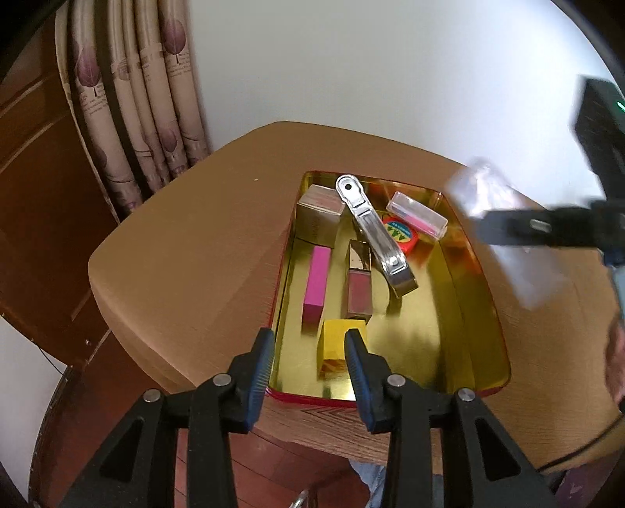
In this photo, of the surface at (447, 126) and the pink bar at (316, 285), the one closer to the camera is the pink bar at (316, 285).
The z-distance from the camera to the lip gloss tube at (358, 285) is 0.209m.
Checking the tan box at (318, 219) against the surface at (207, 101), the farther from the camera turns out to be the surface at (207, 101).
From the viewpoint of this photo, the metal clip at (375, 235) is 0.221m away.
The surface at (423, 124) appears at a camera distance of 0.445m.
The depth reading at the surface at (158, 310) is 0.222m.
